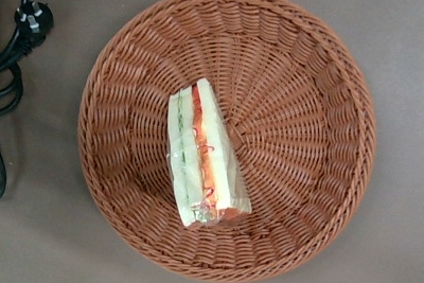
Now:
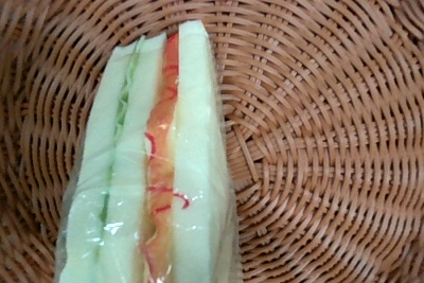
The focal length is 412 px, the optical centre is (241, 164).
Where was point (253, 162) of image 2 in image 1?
[240, 135]
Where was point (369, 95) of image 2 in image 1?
[287, 94]
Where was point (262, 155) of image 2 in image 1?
[244, 130]
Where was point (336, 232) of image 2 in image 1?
[286, 161]
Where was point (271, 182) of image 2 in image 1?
[251, 142]
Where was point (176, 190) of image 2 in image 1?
[208, 145]
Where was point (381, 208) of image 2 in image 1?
[304, 145]
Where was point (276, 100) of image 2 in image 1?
[244, 105]
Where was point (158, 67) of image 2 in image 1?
[191, 101]
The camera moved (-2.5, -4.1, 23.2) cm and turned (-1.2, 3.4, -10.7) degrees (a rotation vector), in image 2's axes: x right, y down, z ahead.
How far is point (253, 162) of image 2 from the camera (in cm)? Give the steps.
Match in image 1: (240, 135)
Lens distortion: small
With the camera's turn undone = (240, 135) rotated by (1.2, -3.4, 10.7) degrees = (222, 124)
Disparity in y = 124 − 162 = -38 px
Pixels from centre = 124 − 164 = -40 px
Depth = (focal length × move down − pixels from centre × move ahead) ÷ disparity = (412 × (-4.1) − (-40) × 23.2) ÷ (-38) = (-1689.2 − (-928)) ÷ (-38) = -761.2 ÷ (-38) = 20.0 cm
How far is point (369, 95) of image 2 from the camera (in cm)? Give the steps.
Match in image 1: (287, 94)
Lens distortion: small
With the camera's turn undone = (287, 94) rotated by (1.2, -3.4, 10.7) degrees = (276, 93)
Disparity in x = 276 − 369 = -93 px
Pixels from centre = 276 − 241 = 35 px
Depth = (focal length × move right − pixels from centre × move ahead) ÷ disparity = (412 × (-2.5) − 35 × 23.2) ÷ (-93) = (-1030 − 812) ÷ (-93) = -1842 ÷ (-93) = 19.8 cm
